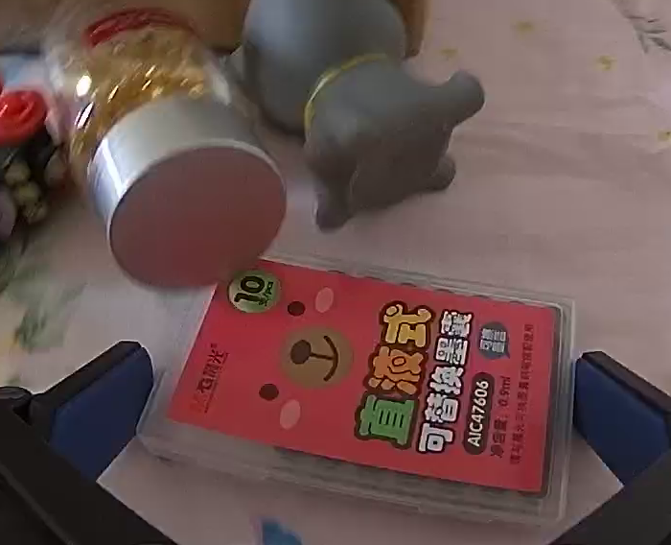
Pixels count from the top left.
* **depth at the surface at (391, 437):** 14.2 centimeters
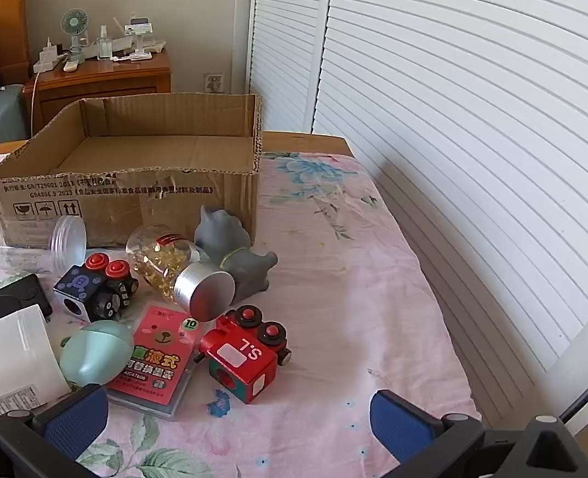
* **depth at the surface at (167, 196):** 32.2 centimeters
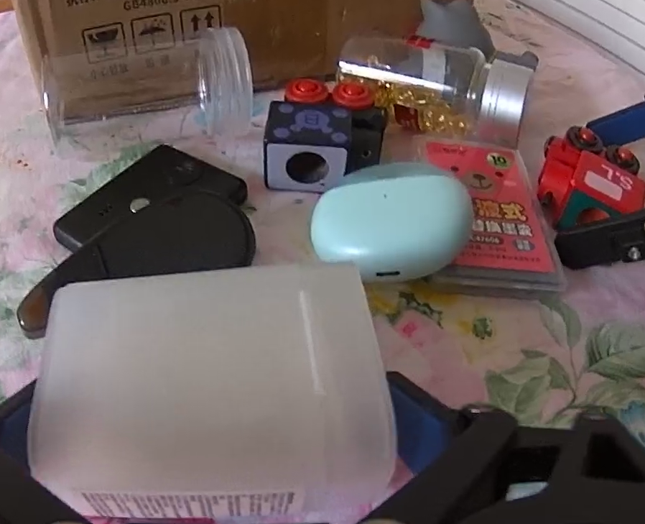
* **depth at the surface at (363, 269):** 18.0 centimeters
